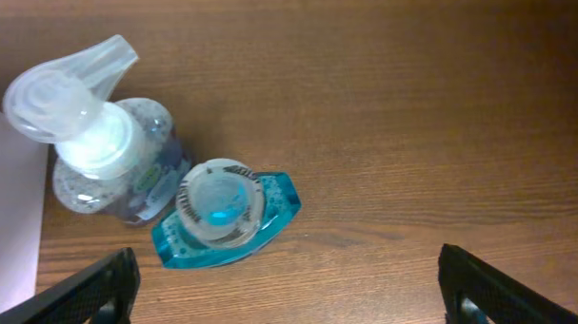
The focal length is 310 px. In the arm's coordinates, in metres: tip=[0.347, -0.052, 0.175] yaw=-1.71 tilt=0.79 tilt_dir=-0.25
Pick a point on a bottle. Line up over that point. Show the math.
Bottle: pixel (123, 165)
Where the gripper would land: (258, 266)
Error right in the image ≈ -0.080 m
Error up in the image ≈ 0.050 m
Image right, in the arm's axes = (cos(yaw), sin(yaw)) = (cos(-1.71), sin(-1.71)) = (-0.139, -0.990)
Image up, in the arm's axes = (-sin(yaw), cos(yaw)) = (0.990, -0.139)
Move = error right · image right + error up · image up = -0.080 · (-0.139, -0.990) + 0.050 · (0.990, -0.139) = (0.061, 0.072) m
Goal = tip + move = (0.347, -0.052) + (0.061, 0.072) = (0.408, 0.020) m
Distance to move = √(0.061² + 0.072²) = 0.094 m
Already lined up (within 0.02 m)? 0.094 ≥ 0.02, so no
